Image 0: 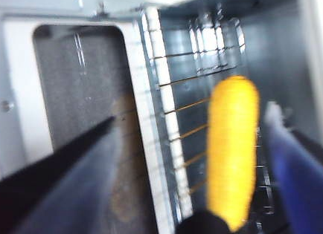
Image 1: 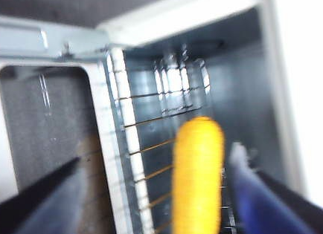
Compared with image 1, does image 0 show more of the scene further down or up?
down
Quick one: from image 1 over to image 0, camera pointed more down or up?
down
